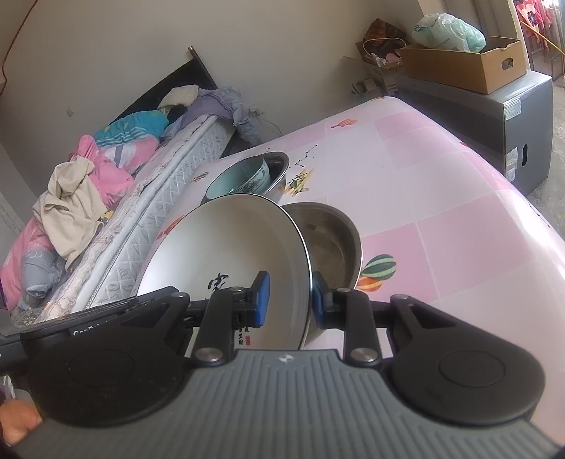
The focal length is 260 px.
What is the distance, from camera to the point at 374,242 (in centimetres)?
27.3

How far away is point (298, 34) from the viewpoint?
151.5cm

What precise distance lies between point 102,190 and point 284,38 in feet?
4.93

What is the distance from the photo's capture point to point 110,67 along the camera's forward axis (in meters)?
1.62

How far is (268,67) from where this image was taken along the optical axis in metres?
1.68

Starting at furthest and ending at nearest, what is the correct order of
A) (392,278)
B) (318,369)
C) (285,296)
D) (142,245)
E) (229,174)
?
(142,245) > (229,174) > (392,278) > (285,296) > (318,369)

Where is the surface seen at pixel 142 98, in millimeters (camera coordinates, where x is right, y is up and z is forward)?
(-1159, 957, 1762)

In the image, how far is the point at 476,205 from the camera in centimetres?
23.0

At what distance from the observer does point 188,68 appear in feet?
5.43

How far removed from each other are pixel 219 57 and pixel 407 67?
1403mm

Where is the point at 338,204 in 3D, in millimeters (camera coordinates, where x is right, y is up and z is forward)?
(70, 16, 349)

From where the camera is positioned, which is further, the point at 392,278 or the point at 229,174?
the point at 229,174

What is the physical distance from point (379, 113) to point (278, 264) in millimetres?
474

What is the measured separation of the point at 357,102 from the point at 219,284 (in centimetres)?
165.5

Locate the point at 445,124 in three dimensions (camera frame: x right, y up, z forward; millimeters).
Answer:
(565, 324, 773)

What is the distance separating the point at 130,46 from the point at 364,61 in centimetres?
182.0

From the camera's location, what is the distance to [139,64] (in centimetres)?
163.2

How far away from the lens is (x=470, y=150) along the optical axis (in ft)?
0.99

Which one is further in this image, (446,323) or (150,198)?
(150,198)

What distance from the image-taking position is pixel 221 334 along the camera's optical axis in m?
0.07

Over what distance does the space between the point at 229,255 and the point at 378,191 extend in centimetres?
22.2

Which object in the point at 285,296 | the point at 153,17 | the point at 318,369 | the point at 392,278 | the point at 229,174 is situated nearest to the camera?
the point at 318,369
